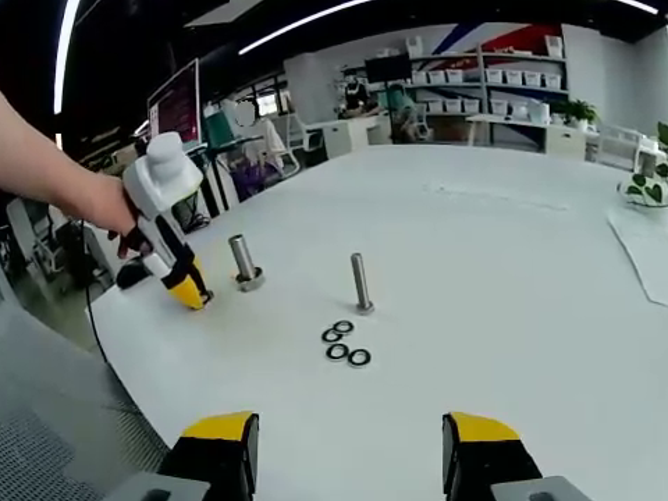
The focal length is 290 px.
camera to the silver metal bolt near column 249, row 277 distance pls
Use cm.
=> 35.0
